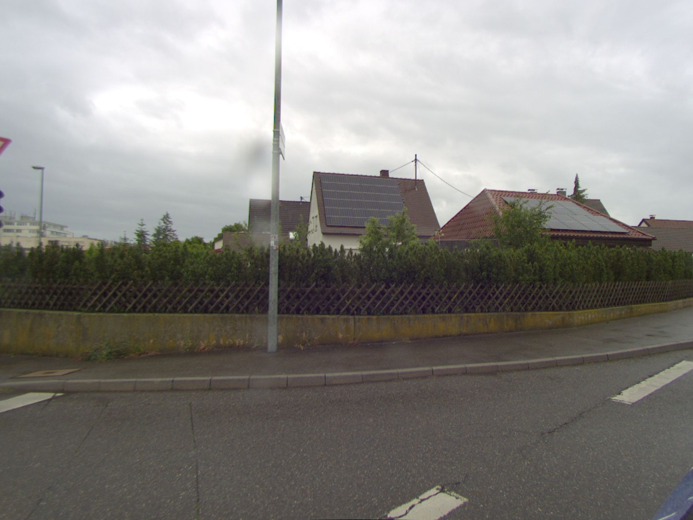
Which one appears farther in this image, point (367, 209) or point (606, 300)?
point (367, 209)

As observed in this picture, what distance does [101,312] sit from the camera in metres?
7.92

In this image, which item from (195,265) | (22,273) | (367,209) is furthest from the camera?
(367,209)

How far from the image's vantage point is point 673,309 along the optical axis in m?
11.9

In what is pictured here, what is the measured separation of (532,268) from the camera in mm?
9000

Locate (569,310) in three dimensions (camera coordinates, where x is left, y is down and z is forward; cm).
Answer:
(-481, 105, 911)

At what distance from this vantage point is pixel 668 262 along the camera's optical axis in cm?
1301

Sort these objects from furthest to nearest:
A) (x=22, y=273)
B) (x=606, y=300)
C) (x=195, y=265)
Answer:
(x=606, y=300) > (x=22, y=273) > (x=195, y=265)

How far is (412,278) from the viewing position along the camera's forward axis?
8.36 meters

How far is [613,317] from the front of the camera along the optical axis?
10023 millimetres

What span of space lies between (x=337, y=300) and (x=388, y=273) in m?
1.10

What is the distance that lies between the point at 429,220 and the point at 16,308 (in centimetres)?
2767

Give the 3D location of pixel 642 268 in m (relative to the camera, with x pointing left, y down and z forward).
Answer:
(-8.11, 0.22, 11.53)

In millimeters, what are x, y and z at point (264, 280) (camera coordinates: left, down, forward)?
(1498, 363, 8001)

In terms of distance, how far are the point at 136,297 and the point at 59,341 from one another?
1.52 m

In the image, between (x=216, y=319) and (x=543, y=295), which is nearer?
(x=216, y=319)

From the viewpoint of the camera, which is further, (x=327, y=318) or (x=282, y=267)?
(x=282, y=267)

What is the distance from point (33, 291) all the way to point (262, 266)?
15.5 feet

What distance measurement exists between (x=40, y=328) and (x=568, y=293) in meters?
10.8

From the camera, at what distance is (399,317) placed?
8019 millimetres

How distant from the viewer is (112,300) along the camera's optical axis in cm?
798

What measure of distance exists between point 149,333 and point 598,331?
8695mm

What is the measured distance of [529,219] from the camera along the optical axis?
44.4ft
